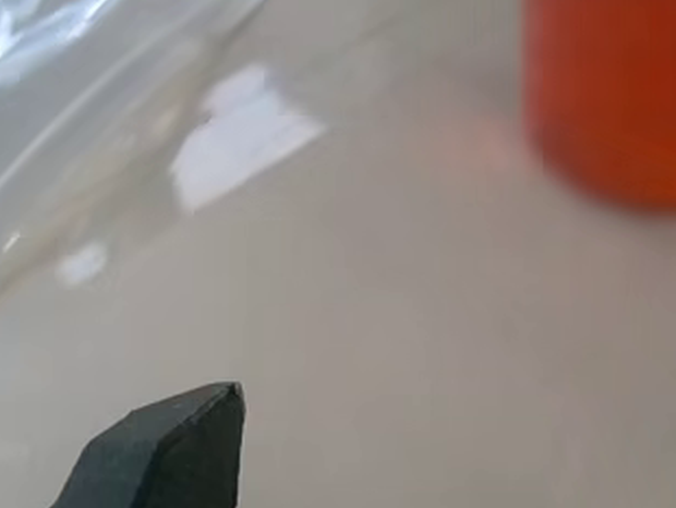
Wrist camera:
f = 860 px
I want the depth gap: how far behind point (121, 482) is point (83, 3), in cm? Roughly is fine. Leave out the unit.
26
What is the distance between the camera and point (216, 201), in cm? Roughly is fine. Leave out the unit.
27
Answer this for the image: point (559, 437) closer to the camera than point (288, 147)? Yes or no?
Yes
What's the z-distance of point (269, 68) from the camera, in cm? Roughly is fine. Leave out the unit.
32
